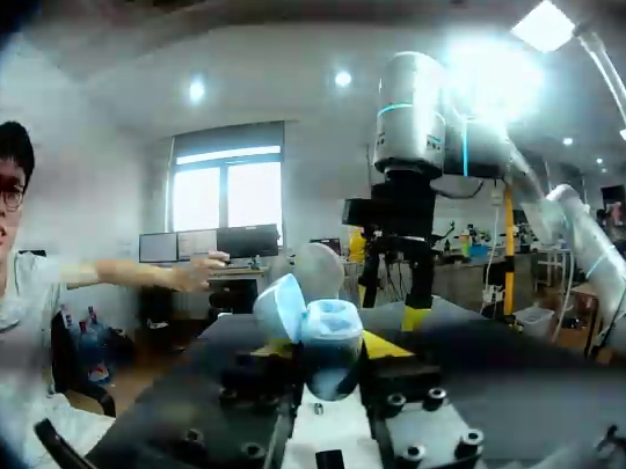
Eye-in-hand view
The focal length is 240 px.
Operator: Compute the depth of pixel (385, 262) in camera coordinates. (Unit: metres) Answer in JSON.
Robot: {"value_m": 2.30}
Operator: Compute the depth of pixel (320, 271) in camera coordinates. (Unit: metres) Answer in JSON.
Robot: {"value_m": 1.39}
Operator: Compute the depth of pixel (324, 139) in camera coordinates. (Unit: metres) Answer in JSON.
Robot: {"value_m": 2.86}
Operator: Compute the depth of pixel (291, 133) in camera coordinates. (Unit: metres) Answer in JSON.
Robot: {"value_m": 2.86}
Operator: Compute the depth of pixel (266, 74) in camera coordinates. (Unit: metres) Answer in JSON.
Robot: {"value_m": 2.12}
